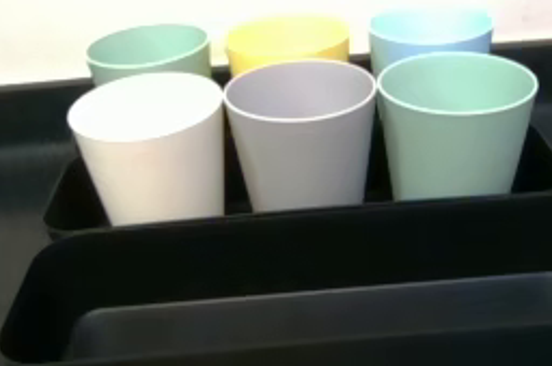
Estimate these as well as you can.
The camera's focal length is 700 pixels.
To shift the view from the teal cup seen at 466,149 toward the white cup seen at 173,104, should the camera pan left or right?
Left.

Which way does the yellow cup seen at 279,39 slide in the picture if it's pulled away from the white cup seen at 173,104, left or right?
Right.

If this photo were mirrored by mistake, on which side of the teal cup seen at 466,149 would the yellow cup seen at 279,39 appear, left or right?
Right.

